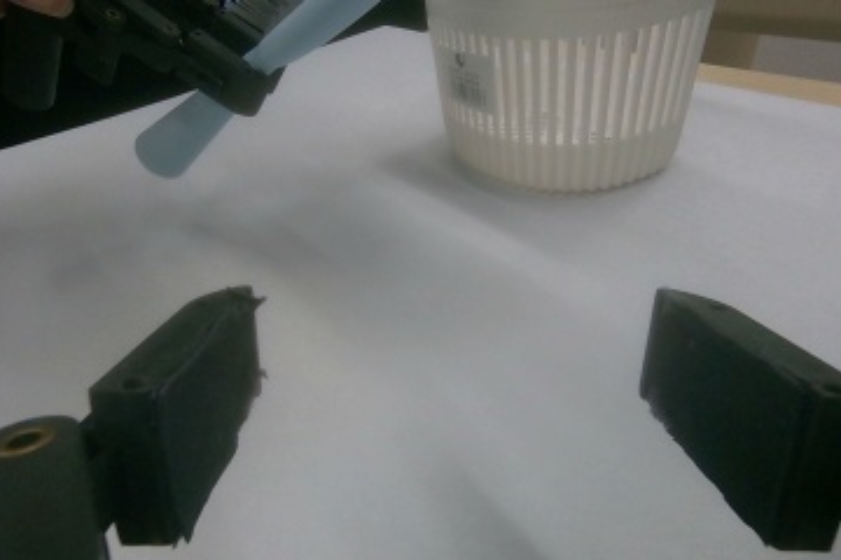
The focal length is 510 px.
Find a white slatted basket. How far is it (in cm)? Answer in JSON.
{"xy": [566, 73], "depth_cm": 24.1}
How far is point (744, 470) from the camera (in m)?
0.074
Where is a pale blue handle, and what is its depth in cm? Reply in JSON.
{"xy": [295, 36], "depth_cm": 21.1}
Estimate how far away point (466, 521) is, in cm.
15.4
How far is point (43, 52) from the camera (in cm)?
25.3
